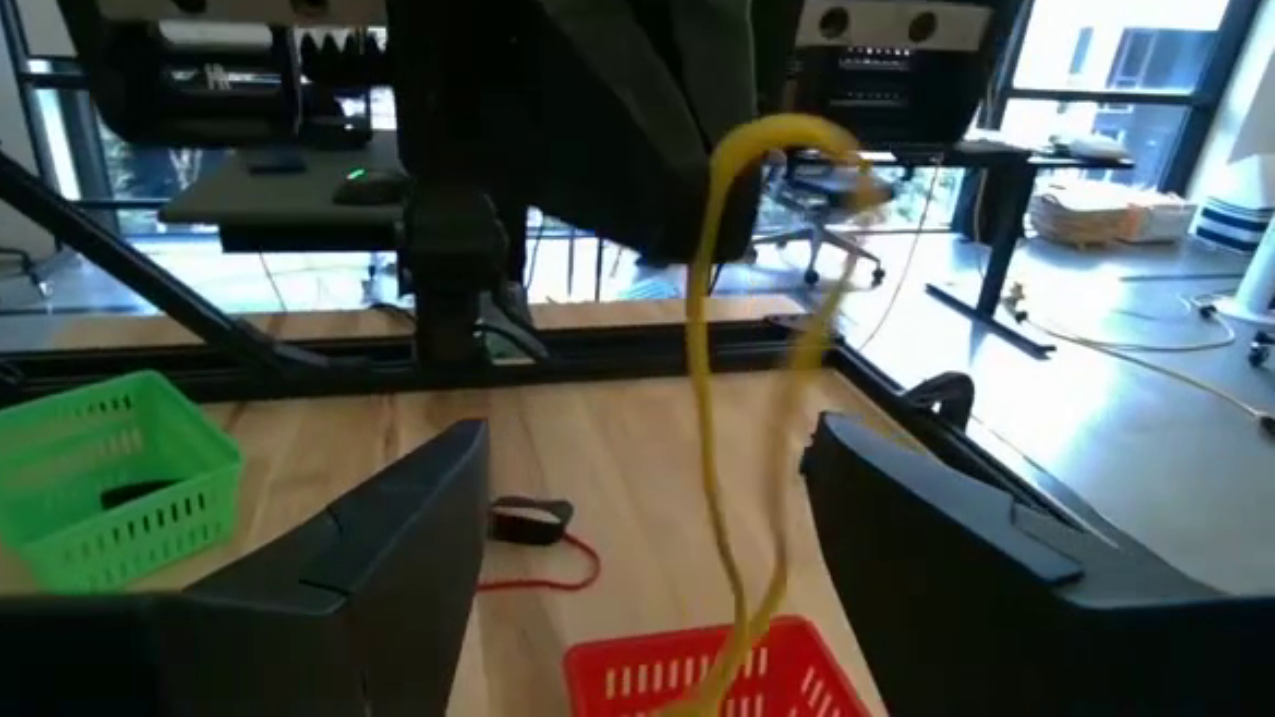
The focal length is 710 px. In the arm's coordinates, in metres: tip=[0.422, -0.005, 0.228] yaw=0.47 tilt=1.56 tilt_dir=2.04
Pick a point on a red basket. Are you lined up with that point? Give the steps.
Red basket: at (628, 674)
Going straight down, the gripper lands at: (661, 449)
Gap right in the image: about 0.016 m (measured parallel to the ground, though from here the point appears left of the landing spot)
Gap up in the image: about 0.131 m (measured parallel to the ground, though from here the point appears below the landing spot)
Image right, in the arm's axes = (cos(yaw), sin(yaw)) = (cos(0.47), sin(0.47)) = (0.892, 0.453)
Image up, in the arm's axes = (-sin(yaw), cos(yaw)) = (-0.453, 0.892)
Move = gap right * image right + gap up * image up = 0.016 * (0.892, 0.453) + 0.131 * (-0.453, 0.892) = (-0.045, 0.124) m
New position = tip + move = (0.422, -0.005) + (-0.045, 0.124) = (0.377, 0.119) m
Distance to move = sqrt((-0.045)^2 + 0.124^2) = 0.132 m
Lined up (within 0.02 m)? 0.132 >= 0.02, so no
